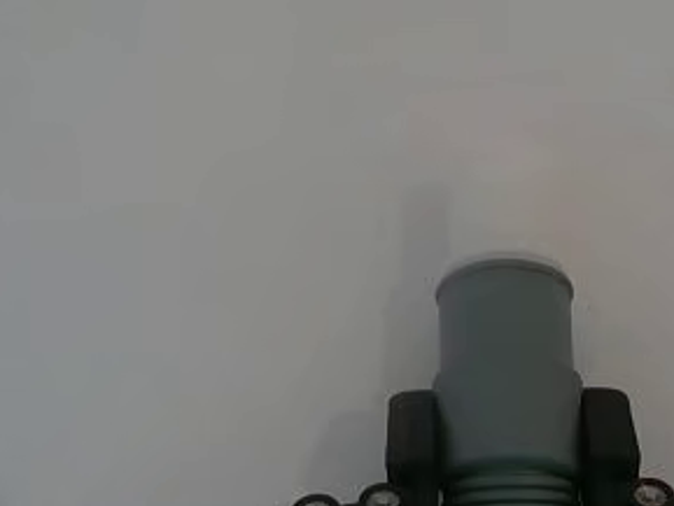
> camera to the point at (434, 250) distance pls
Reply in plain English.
Somewhere near 8.3 inches.
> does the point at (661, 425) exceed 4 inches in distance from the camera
Yes
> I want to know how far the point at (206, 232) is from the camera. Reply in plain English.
Maybe 8.6 inches.
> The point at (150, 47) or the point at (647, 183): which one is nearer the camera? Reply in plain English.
The point at (647, 183), it seems.
